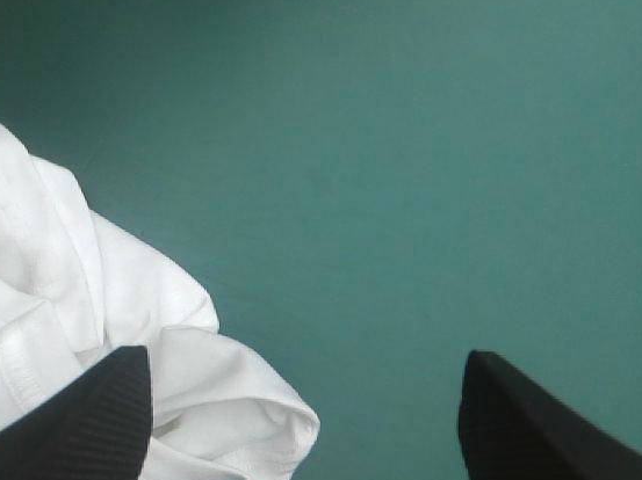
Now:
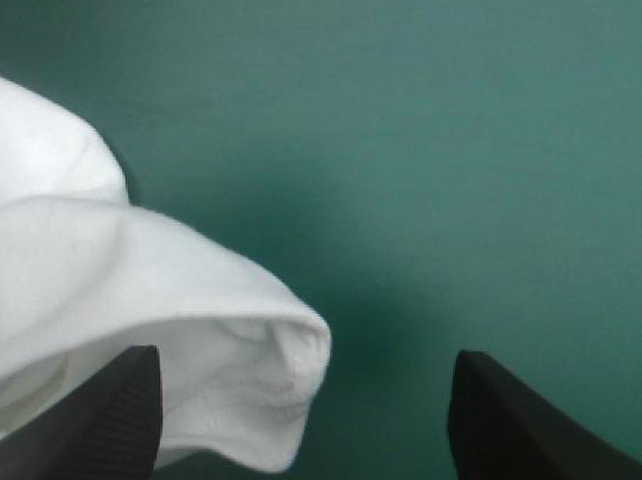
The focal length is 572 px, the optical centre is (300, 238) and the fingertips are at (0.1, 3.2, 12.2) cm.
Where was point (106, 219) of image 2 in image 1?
[231, 347]
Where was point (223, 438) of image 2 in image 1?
[250, 476]
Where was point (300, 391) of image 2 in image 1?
[296, 455]
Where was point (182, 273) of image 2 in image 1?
[266, 379]
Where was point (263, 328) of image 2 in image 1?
[287, 411]
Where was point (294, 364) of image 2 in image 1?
[297, 439]
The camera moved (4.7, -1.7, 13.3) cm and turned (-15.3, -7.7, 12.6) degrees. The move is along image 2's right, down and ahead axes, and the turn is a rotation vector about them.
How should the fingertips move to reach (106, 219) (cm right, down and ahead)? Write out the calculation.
Match in image 1: (231, 347)
Lens distortion: small
Without the rotation = (231, 347) rotated by (15.3, 7.7, -12.6) degrees = (317, 197)
Disparity in x = 317 - 106 = 211 px
Pixels from centre = 317 - 300 = 17 px
Depth = (focal length · move right - pixels from centre · move ahead) / disparity = (572 · 4.7 - 17 · 13.3) / 211 = (2688.4 - 226.1) / 211 = 2462.3 / 211 = 11.7 cm
Right of the camera = (x - centre x) · depth / focal length = (106 - 300) · 11.7 / 572 = -4.0 cm
Down from the camera = (y - centre y) · depth / focal length = (219 - 238) · 11.7 / 572 = -0.4 cm
Offset = (right, down, depth) - fingertips = (-4.0, -0.4, 11.7) - (0.1, 3.2, 12.2) = (-4.1, -3.6, -0.5) cm
Between the fingers? no
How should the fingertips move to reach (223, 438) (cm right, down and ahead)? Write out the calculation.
Match in image 1: (250, 476)
Lens distortion: small
Without the rotation = (250, 476) rotated by (15.3, 7.7, -12.6) degrees = (361, 309)
Disparity in x = 361 - 223 = 138 px
Pixels from centre = 361 - 300 = 61 px
Depth = (focal length · move right - pixels from centre · move ahead) / disparity = (572 · 4.7 - 61 · 13.3) / 138 = (2688.4 - 811.3) / 138 = 1877.1 / 138 = 13.6 cm
Right of the camera = (x - centre x) · depth / focal length = (223 - 300) · 13.6 / 572 = -1.8 cm
Down from the camera = (y - centre y) · depth / focal length = (438 - 238) · 13.6 / 572 = 4.8 cm
Offset = (right, down, depth) - fingertips = (-1.8, 4.8, 13.6) - (0.1, 3.2, 12.2) = (-1.9, 1.6, 1.4) cm
Between the fingers? no
